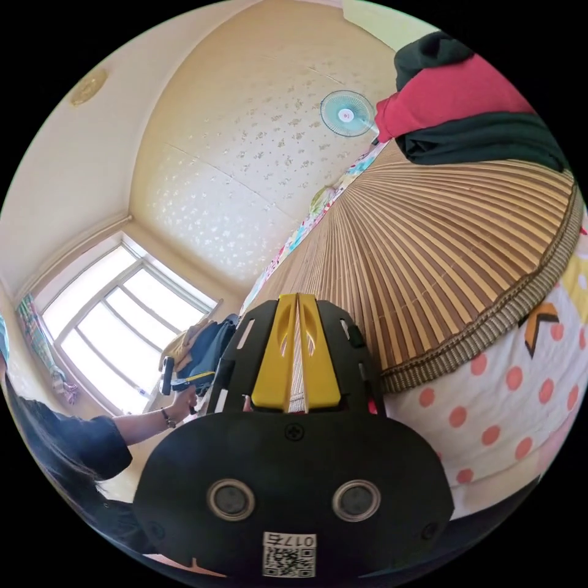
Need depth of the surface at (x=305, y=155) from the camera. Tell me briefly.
4.8 ft or so.
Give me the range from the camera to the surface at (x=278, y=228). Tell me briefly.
6.8 ft or so.
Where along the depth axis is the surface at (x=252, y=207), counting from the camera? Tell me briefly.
Looks like 6.3 ft.
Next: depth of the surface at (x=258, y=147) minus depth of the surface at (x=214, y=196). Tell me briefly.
Looks like -1.4 ft.
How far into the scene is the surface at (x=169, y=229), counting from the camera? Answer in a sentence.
The surface at (x=169, y=229) sits about 7.4 ft away.
